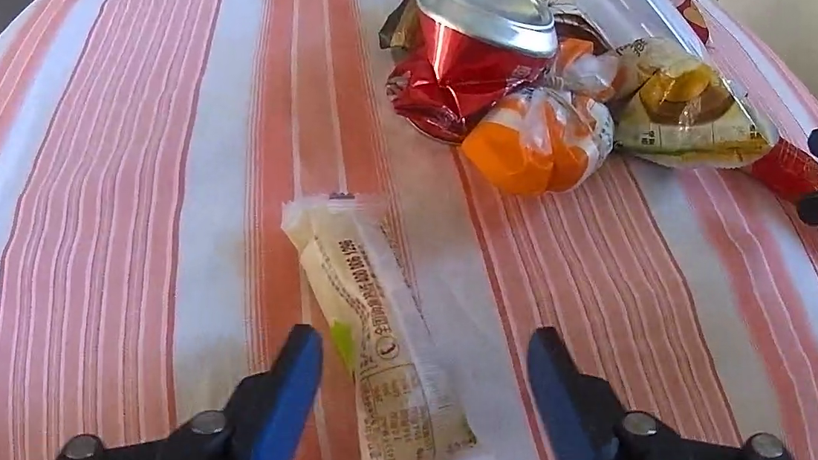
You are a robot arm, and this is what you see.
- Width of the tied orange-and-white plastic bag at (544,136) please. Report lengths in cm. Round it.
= 4
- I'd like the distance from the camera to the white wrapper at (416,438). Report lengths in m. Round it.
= 0.10
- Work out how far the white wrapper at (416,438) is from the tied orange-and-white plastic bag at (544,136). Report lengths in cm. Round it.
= 10
